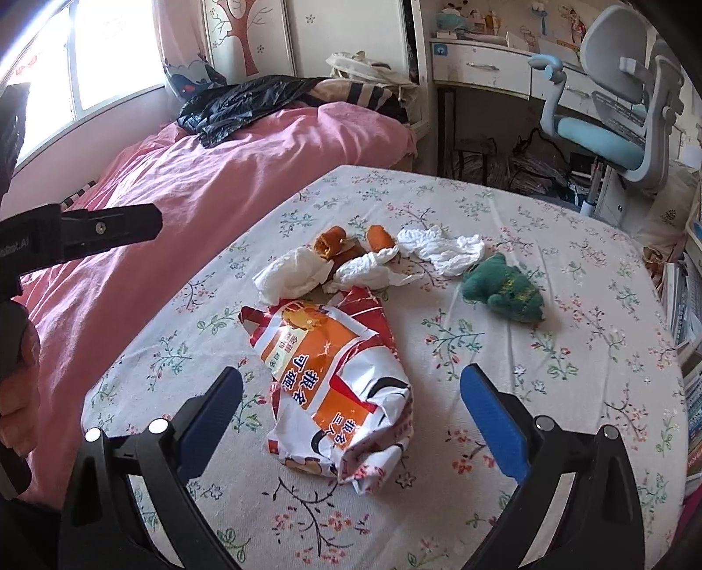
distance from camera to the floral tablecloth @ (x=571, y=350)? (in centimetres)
That's 14.6 cm.

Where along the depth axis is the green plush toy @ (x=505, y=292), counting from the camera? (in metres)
0.166 m.

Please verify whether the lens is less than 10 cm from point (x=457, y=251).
no

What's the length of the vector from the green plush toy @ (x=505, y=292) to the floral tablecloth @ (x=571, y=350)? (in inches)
roughly 2.8 in

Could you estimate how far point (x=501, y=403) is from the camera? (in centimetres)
Estimated at 7.6 cm.

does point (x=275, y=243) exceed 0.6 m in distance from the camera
no

